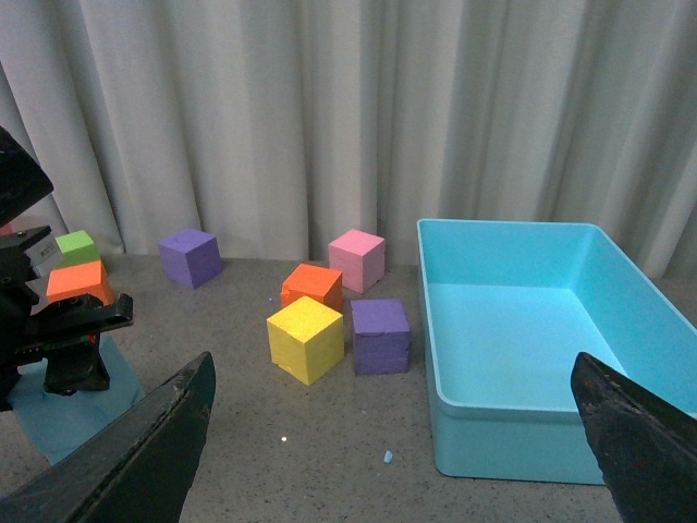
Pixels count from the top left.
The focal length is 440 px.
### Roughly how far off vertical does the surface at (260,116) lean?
6°

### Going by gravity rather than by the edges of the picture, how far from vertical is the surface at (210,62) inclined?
3°

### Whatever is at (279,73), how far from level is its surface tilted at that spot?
89°

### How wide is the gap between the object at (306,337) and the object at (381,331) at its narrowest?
1 centimetre

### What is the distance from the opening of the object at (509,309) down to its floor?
10 centimetres

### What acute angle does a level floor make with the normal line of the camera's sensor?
30°

